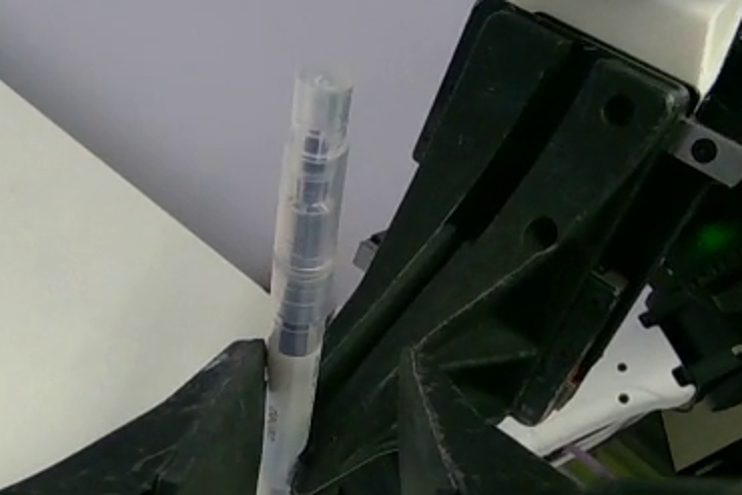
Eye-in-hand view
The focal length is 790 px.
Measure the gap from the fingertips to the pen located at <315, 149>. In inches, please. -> 1.9 inches
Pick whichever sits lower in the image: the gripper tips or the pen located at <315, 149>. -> the gripper tips
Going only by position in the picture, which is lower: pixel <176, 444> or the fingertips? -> pixel <176, 444>
